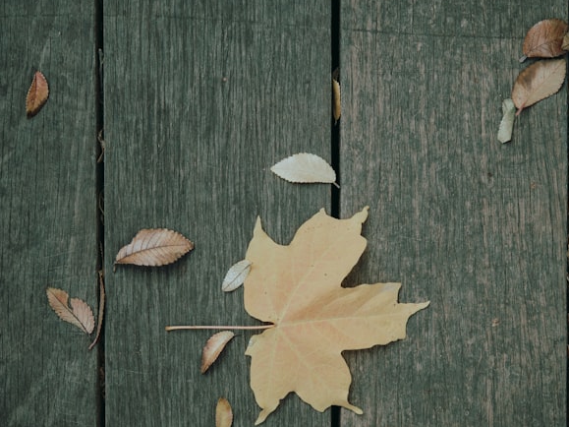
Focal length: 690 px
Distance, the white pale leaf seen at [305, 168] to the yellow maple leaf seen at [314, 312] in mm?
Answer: 83mm
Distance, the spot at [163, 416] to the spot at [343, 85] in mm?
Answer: 217mm
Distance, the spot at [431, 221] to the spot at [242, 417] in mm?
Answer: 157mm
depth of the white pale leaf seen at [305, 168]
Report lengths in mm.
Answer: 392mm
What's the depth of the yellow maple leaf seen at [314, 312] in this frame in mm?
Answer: 378mm
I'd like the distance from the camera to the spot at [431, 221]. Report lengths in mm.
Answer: 393mm
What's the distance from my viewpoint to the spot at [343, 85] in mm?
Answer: 393mm
